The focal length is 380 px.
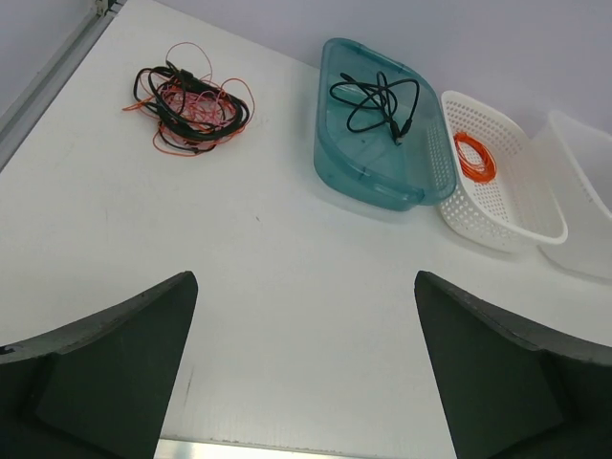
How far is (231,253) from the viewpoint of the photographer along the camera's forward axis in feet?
1.550

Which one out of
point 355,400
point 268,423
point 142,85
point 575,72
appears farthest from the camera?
point 575,72

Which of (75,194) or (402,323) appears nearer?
(75,194)

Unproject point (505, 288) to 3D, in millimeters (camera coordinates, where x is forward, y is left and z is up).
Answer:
(645, -341, -91)

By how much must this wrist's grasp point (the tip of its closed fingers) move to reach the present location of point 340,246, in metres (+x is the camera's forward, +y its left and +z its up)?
(0.401, -0.049, 0.001)

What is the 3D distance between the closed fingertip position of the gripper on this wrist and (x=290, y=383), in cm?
30.3

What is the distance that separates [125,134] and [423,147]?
0.523 meters

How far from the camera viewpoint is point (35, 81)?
51.5 cm

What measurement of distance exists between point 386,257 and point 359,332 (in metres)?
0.139

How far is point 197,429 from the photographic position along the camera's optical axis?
35.7cm

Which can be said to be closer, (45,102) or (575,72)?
(45,102)

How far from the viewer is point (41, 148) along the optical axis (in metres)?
0.448

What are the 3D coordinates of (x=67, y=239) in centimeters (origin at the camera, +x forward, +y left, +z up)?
(40.3, 26.2, -0.4)

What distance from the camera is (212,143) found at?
558 millimetres

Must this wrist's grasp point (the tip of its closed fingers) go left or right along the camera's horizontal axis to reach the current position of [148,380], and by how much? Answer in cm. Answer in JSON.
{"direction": "left", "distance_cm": 4.4}

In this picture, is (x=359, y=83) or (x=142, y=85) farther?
(x=359, y=83)

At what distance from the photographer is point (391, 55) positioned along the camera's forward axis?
2.488 feet

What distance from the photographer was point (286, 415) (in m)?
0.395

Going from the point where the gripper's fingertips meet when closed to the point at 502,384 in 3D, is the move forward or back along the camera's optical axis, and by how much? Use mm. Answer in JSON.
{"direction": "back", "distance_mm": 67}

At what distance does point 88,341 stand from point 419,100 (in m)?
0.802

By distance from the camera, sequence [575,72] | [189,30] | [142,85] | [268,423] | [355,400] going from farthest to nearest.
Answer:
[575,72]
[189,30]
[142,85]
[355,400]
[268,423]

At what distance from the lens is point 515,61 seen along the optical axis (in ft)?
2.478

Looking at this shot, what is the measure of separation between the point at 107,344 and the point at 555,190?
82.2 cm

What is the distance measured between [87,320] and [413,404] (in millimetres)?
451

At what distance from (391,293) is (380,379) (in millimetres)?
127

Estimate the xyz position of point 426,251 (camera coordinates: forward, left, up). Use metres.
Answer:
(0.616, -0.193, -0.025)

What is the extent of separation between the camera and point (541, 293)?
2.218ft
